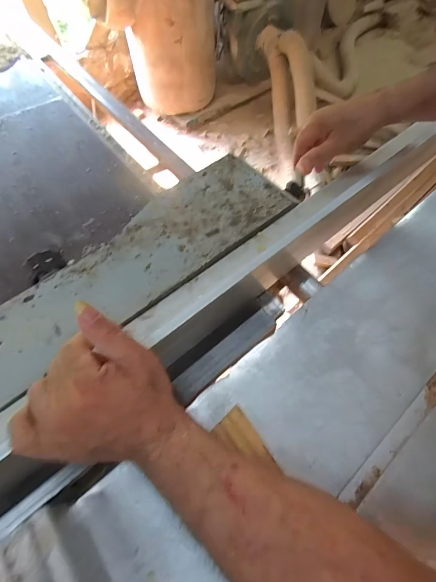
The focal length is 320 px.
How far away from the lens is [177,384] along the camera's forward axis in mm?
358

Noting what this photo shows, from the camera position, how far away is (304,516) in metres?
0.239

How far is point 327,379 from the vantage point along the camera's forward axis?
14.02 inches

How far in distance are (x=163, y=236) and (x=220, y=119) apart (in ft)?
5.341

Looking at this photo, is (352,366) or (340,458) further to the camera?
(352,366)

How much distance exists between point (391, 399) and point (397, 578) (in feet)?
0.529

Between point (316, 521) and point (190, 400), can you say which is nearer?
point (316, 521)

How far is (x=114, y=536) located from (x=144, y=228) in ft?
0.969

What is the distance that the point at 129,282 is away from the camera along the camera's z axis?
0.356 metres

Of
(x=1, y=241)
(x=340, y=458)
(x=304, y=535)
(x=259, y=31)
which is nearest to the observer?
(x=304, y=535)

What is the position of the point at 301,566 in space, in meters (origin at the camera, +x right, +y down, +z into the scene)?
(0.054, 0.167, 0.224)

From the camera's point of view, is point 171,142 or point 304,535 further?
point 171,142

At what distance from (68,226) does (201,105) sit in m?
1.479

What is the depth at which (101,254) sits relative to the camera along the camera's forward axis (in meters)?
0.372

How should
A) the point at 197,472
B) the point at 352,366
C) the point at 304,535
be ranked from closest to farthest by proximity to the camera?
the point at 304,535 < the point at 197,472 < the point at 352,366

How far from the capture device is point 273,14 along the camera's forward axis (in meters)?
1.558

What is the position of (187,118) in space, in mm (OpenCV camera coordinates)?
(-168, -988, 1680)

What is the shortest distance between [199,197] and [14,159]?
0.355 metres

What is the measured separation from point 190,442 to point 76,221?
348 mm

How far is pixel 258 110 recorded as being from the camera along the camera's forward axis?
1668mm

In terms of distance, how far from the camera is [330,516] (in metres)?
0.242

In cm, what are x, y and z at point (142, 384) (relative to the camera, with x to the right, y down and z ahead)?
(-5.8, 6.9, 26.6)

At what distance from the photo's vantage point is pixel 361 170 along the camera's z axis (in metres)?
0.423
